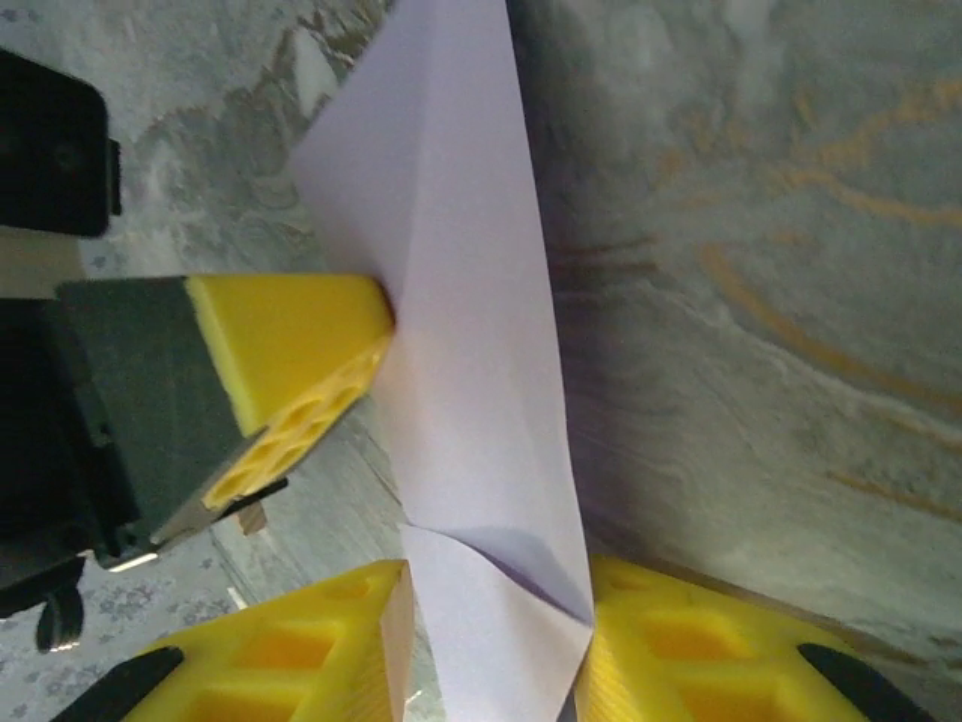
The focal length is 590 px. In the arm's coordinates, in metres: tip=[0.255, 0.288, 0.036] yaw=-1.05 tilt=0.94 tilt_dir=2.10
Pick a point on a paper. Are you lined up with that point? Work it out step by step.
Paper: at (412, 169)
Where the gripper would land if lowered vertically: (565, 539)
Offset right in the image ≈ -0.046 m
Offset up in the image ≈ 0.057 m
Image right, in the arm's axes = (cos(yaw), sin(yaw)) = (cos(-1.05), sin(-1.05)) = (0.498, -0.867)
Image up, in the arm's axes = (-sin(yaw), cos(yaw)) = (0.867, 0.498)
Move = offset right × image right + offset up × image up = -0.046 × (0.498, -0.867) + 0.057 × (0.867, 0.498) = (0.027, 0.068) m
Target = tip + move = (0.255, 0.288) + (0.027, 0.068) = (0.282, 0.356) m
Distance to move = √(0.027² + 0.068²) = 0.073 m
Lined up (within 0.02 m)? 0.073 ≥ 0.02, so no
